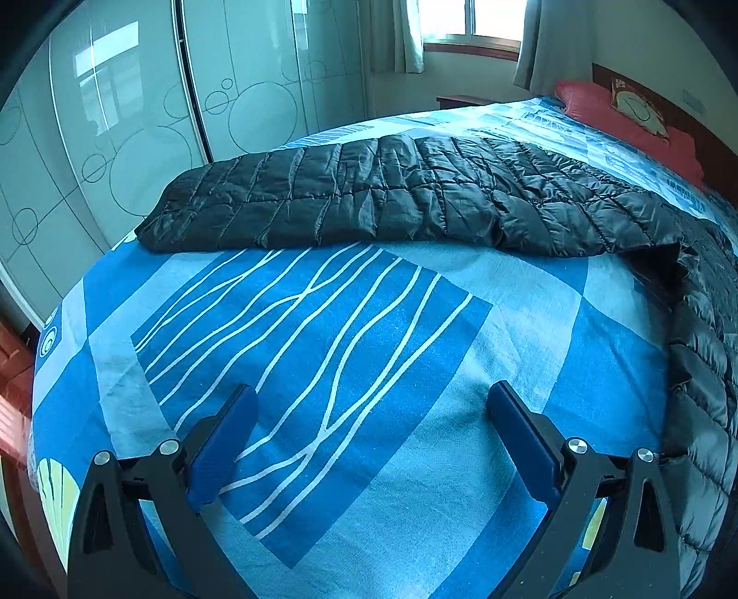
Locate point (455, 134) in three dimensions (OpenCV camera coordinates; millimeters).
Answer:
(118, -249, 334)

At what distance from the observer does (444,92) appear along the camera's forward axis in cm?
147.9

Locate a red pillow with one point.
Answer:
(601, 114)

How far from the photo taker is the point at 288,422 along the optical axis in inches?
3.83

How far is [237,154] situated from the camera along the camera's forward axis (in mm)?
1413

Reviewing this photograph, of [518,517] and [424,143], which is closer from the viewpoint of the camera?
[518,517]

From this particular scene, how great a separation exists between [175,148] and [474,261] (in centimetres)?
171.6

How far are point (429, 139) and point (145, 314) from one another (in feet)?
0.944

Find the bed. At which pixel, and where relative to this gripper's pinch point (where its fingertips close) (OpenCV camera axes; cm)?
(323, 346), offset (-2.0, -1.9, -1.2)

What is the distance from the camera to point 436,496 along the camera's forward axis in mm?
79

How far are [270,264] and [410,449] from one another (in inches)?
4.81

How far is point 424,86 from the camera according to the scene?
1.527 meters

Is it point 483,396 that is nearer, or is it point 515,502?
point 515,502

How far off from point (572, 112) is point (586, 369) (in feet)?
4.507

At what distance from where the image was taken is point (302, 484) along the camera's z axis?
0.082 meters

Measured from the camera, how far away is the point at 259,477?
0.272ft

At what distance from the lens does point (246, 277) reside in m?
0.148

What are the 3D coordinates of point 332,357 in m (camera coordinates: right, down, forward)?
(-0.016, 0.020, 0.115)

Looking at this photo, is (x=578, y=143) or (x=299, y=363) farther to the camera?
(x=578, y=143)
